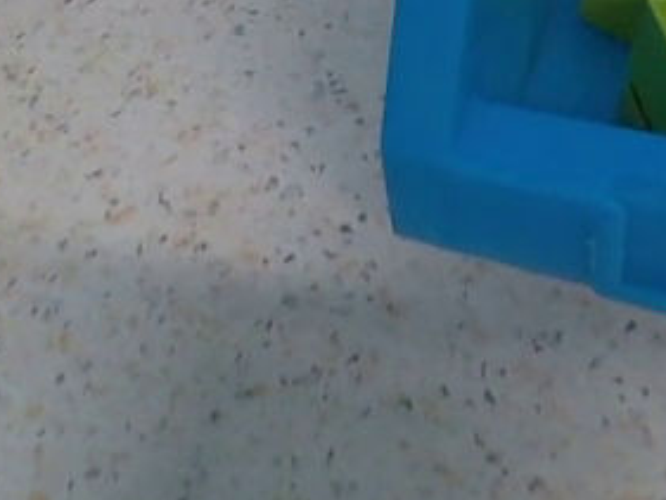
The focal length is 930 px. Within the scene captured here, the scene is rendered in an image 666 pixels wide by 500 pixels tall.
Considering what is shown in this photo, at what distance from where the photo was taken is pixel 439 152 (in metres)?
0.153

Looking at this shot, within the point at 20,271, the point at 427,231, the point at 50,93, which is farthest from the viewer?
the point at 50,93

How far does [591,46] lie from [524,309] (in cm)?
6.9

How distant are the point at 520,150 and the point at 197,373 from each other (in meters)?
0.089

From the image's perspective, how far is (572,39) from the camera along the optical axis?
0.223 m

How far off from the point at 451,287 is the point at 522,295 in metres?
0.015

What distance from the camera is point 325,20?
0.243 m

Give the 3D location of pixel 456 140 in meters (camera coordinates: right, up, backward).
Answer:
(0.020, 0.018, -0.154)

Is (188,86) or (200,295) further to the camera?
(188,86)

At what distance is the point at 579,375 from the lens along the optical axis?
191 mm

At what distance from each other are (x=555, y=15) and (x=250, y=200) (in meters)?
0.087

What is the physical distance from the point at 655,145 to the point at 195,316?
0.106 meters

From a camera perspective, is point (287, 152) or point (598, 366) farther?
point (287, 152)

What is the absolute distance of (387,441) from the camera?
0.620 ft

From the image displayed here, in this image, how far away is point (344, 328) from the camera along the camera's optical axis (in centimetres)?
20.2

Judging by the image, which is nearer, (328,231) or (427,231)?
(427,231)

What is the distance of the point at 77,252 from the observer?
0.219 meters

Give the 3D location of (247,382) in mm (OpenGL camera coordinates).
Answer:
(-18, -29, -198)

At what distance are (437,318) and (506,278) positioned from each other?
1.8 centimetres

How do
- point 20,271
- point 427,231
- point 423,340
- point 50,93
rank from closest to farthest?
point 427,231, point 423,340, point 20,271, point 50,93

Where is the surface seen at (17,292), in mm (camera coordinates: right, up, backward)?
(-74, -10, -216)

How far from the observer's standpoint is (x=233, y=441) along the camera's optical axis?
193mm

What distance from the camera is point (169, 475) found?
191mm
